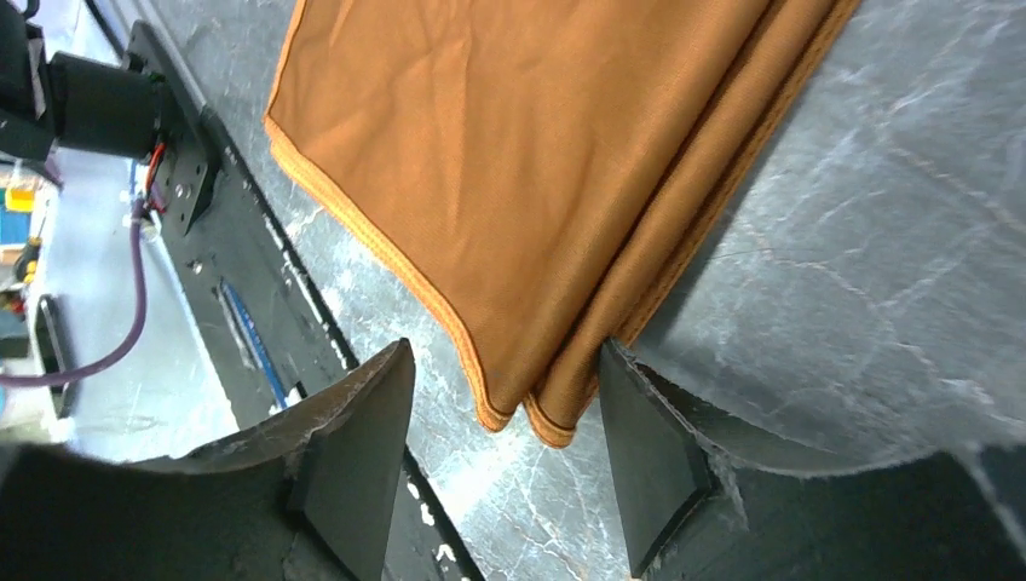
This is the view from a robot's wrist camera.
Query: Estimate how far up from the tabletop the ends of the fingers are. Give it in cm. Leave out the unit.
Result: 3.2
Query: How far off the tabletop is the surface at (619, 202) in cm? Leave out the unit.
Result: 1.6
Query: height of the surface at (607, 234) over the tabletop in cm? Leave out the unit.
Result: 1.6
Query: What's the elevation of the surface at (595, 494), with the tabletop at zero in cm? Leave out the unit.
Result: 0.0
